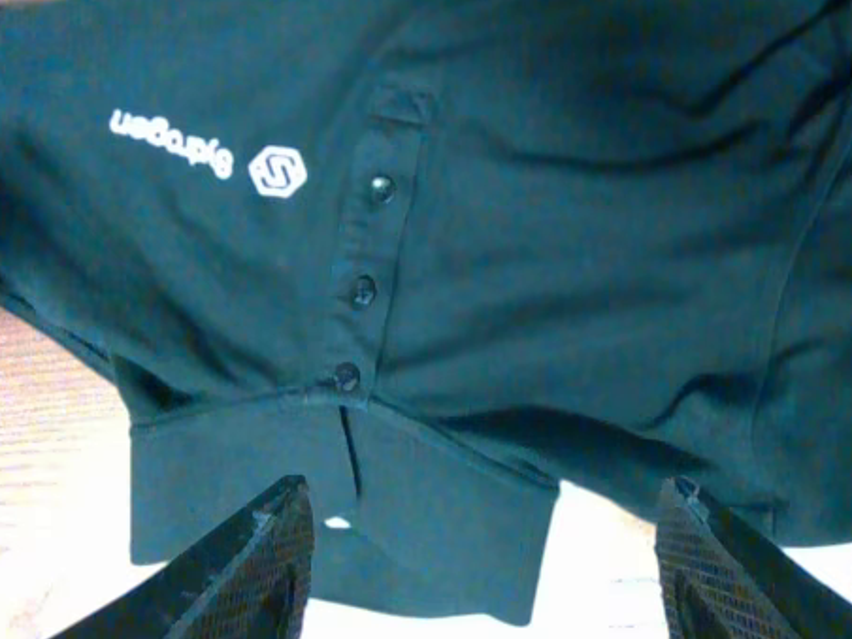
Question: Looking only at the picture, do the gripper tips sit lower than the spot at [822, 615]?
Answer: No.

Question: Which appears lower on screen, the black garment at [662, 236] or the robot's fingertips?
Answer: The robot's fingertips are lower in the image.

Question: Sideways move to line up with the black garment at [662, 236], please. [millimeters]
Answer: The side-to-side move that centers the gripper on the black garment at [662, 236] is 77 millimeters right.

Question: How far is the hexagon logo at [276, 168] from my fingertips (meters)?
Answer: The separation between the fingertips and the hexagon logo at [276, 168] measures 0.226 meters.

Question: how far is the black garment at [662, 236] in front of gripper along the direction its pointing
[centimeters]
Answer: Projected onto the approach axis, the distance from the fingertips to the black garment at [662, 236] comes to 18.2 centimeters.

